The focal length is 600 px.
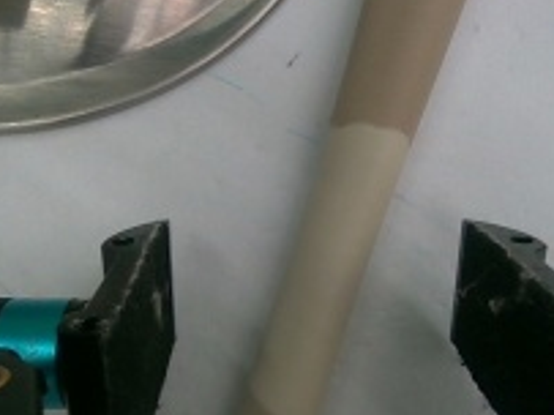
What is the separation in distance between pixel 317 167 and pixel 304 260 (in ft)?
0.070

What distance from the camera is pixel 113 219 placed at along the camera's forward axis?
11.2 centimetres

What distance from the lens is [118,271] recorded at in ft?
0.247

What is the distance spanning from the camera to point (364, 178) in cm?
10.5

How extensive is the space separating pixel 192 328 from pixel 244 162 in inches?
1.34

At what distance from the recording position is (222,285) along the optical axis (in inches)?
4.28

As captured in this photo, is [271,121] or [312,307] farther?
[271,121]

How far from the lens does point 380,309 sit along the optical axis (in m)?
0.109

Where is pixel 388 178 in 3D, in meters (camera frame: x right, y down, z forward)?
(0.020, -0.005, 0.107)

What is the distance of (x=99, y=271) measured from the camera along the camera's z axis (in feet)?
0.356

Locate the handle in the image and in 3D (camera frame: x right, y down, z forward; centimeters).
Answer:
(317, 315), at (0.7, 1.8, 10.0)

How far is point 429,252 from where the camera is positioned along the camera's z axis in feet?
0.371

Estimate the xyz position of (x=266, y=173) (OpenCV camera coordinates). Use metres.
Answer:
(-0.002, -0.007, 0.117)

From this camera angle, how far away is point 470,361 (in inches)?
3.41

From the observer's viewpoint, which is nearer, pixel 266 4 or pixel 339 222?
pixel 339 222

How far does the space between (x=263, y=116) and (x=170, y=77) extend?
0.020 meters
